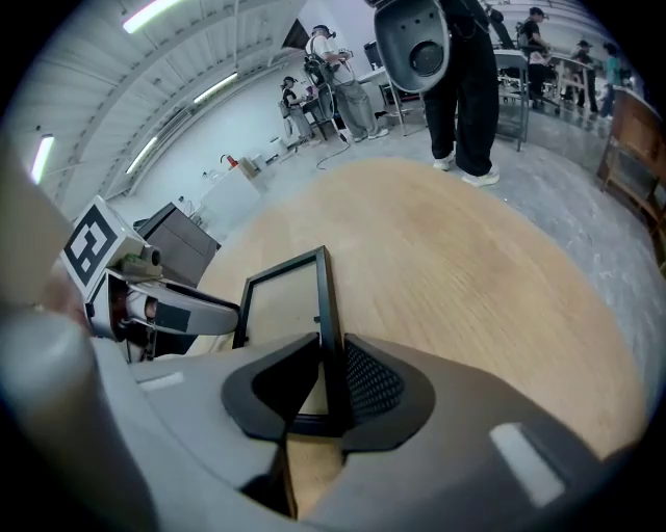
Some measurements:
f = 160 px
- Please compare the spot at column 300, row 299 and the spot at column 272, row 140 and say which is nearer to the camera.
- the spot at column 300, row 299
- Work out how far the spot at column 251, row 311 is from the camera's viewpoint.
- around 0.14 m
- Is the camera more than 2.8 m away from the spot at column 250, row 142? True or false?
- true
